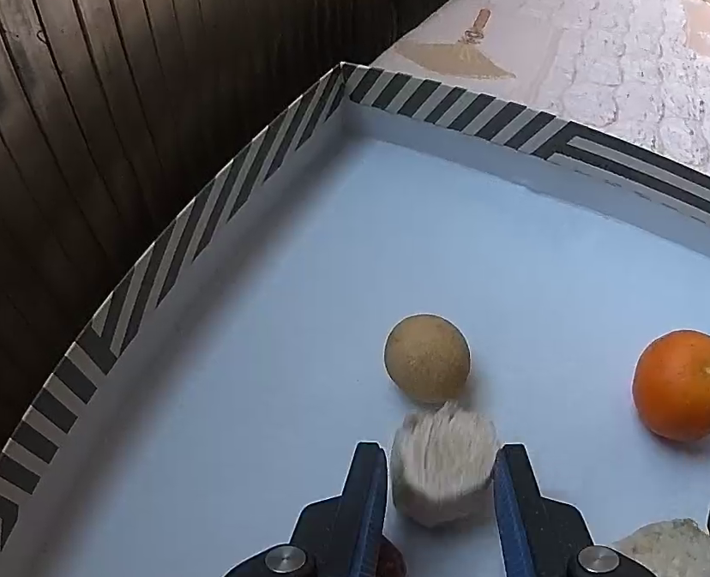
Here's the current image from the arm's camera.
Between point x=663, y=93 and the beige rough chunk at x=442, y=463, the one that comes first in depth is the beige rough chunk at x=442, y=463.
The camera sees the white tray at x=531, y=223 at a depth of 196 mm.
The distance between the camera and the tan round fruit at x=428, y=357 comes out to 141 mm.
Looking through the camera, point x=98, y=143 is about 267 mm away.
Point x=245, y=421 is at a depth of 154 mm.
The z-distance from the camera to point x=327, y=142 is 222 mm.
